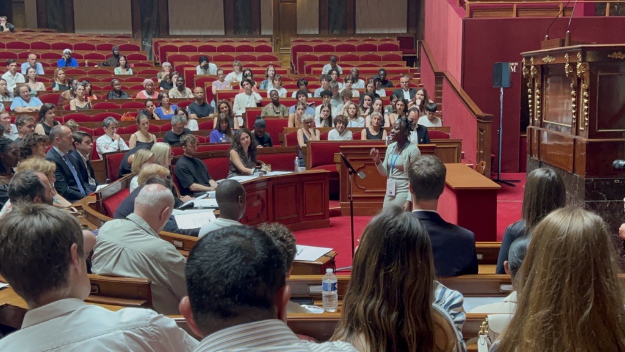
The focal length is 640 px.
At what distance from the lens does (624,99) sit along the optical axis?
528 centimetres

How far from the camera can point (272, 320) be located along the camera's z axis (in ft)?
3.61

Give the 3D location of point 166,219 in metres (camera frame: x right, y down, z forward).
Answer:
(-0.71, 0.21, 3.11)

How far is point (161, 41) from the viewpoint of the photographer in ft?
51.2

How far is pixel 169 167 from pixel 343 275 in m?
3.82

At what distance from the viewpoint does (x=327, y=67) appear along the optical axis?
1242cm

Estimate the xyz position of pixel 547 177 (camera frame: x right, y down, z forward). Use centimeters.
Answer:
(98, 1, 268)

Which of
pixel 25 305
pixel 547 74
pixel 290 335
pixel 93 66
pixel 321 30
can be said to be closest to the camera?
pixel 290 335

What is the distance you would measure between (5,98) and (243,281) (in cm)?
970

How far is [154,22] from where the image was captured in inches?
674

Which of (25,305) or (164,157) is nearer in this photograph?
(25,305)

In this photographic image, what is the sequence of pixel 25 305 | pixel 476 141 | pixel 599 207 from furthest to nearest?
pixel 476 141 > pixel 599 207 > pixel 25 305

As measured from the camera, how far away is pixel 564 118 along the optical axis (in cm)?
594

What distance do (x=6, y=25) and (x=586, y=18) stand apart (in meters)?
12.8

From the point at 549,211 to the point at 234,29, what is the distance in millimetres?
15493

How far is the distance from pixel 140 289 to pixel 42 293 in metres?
1.11

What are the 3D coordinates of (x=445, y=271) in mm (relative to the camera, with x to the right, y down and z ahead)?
(569, 407, 2742)

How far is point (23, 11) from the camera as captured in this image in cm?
1678

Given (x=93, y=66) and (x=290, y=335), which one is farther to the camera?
(x=93, y=66)

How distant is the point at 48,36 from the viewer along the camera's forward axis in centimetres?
1461

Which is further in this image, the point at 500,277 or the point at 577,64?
the point at 577,64

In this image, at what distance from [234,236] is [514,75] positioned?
9.67 m

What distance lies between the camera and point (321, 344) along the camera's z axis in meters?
1.21
